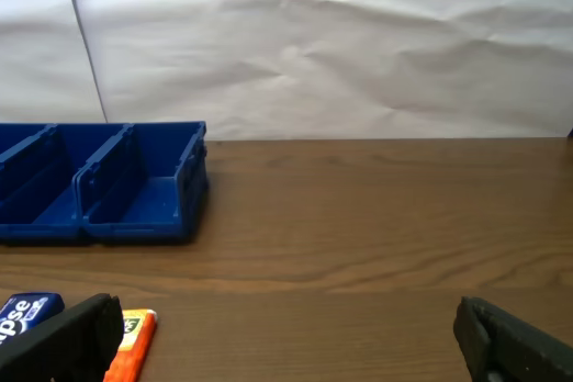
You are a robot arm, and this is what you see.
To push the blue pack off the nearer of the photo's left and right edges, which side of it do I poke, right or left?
right
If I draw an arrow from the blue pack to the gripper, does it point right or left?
right
